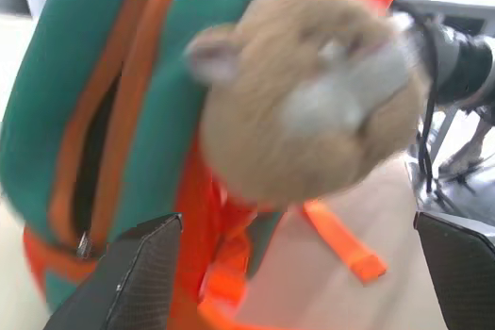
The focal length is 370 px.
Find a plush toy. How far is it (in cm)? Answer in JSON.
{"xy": [317, 88], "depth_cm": 12.3}
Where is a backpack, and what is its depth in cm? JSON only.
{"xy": [67, 122], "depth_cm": 14.9}
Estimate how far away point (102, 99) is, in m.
0.148
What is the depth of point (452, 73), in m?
0.312
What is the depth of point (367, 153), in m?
0.133
